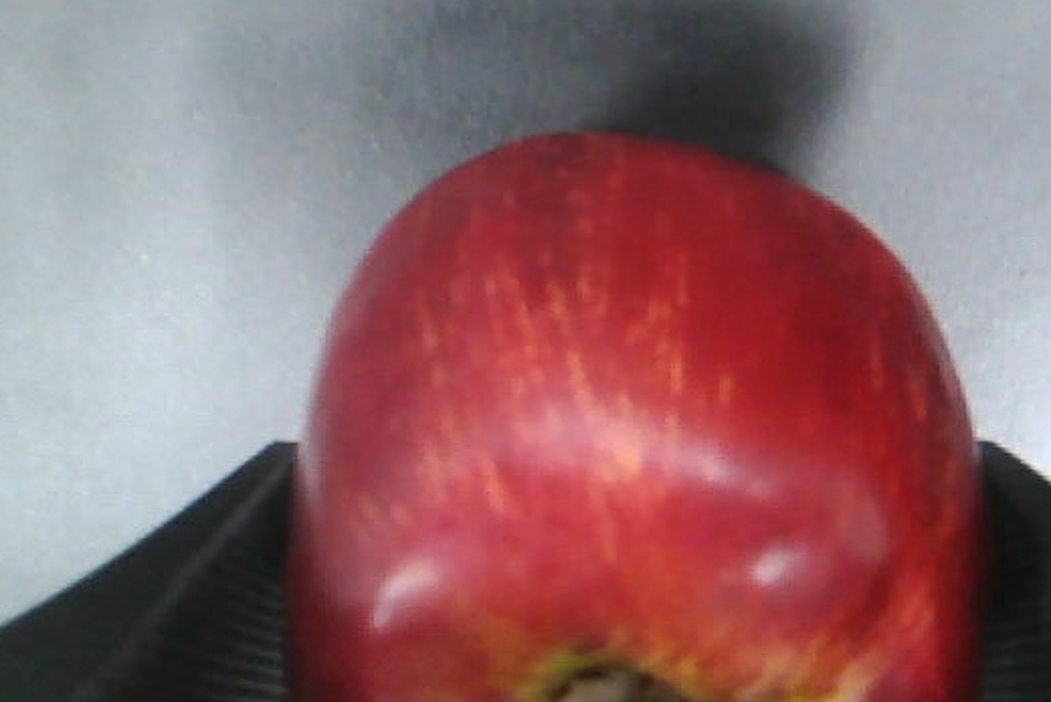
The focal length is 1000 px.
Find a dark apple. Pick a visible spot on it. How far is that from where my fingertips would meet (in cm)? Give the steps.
Where the fingertips would meet: pixel (635, 516), depth ≈ 12.0 cm
Dark apple: pixel (639, 500), depth ≈ 8.0 cm
Ahead = object depth - fingertip depth = 8.0 - 12.0 = -4.0 cm
Right of the fingertips ≈ 0.0 cm
Down from the fingertips ≈ -1.1 cm
Total distance = √(ahead² + right² + down²) = √((-4.0)² + 0.0² + (-1.1)²) = 4.1 cm
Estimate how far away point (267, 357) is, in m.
0.151
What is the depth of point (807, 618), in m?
0.081
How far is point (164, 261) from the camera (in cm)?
14.8
